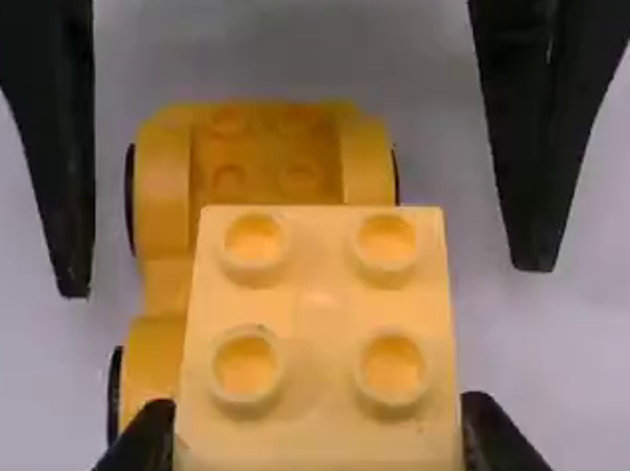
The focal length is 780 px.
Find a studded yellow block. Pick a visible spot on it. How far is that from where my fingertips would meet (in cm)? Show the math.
Where the fingertips would meet: at (328, 442), depth ≈ 9.5 cm
Studded yellow block: at (316, 430), depth ≈ 8.4 cm
Forward = object depth - fingertip depth = 8.4 - 9.5 = -1.1 cm
Right of the fingertips ≈ -0.1 cm
Down from the fingertips ≈ -0.5 cm
Straight-line distance = √(forward² + right² + down²) = √((-1.1)² + (-0.1)² + (-0.5)²) = 1.2 cm
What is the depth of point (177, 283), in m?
0.158
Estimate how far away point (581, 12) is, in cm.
15.2
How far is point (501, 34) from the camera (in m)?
0.188
